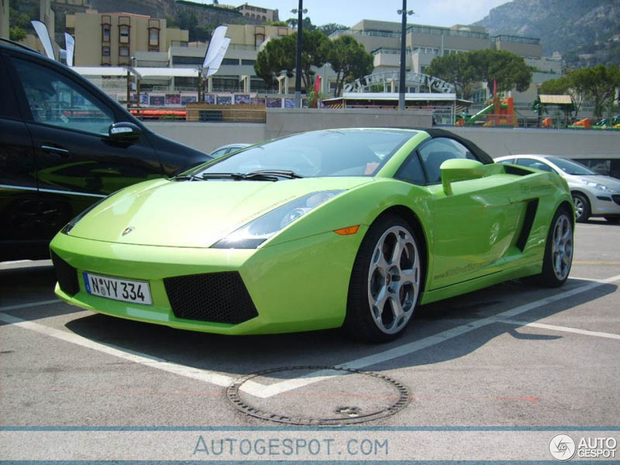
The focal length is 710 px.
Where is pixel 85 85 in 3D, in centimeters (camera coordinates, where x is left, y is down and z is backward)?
(165, -109, -523)

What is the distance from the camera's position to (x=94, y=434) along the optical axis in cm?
237

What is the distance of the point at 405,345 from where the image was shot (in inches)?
145

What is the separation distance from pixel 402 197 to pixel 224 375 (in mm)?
1388

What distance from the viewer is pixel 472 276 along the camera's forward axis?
177 inches

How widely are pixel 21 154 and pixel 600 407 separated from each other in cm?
365

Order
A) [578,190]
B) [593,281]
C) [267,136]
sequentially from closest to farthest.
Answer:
[593,281], [578,190], [267,136]

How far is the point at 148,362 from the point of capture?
10.7 ft

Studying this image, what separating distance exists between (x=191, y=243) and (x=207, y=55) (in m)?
32.5

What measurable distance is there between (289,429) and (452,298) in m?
2.92

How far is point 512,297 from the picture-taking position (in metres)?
5.23

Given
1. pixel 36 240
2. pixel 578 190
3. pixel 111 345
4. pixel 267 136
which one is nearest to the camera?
pixel 111 345

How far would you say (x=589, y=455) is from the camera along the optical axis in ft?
7.57

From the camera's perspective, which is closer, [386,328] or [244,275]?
[244,275]

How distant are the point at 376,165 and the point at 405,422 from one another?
1.85m

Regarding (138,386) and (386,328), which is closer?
(138,386)

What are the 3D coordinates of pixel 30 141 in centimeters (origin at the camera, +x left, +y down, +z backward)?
(181, -59, -460)

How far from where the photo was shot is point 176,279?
324 cm

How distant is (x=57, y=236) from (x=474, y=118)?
28633 millimetres

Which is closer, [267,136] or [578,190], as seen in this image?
[578,190]

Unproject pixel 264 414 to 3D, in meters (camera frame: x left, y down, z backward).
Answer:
(0.16, 0.66, -2.58)

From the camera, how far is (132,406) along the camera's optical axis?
104 inches

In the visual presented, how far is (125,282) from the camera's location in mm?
3387
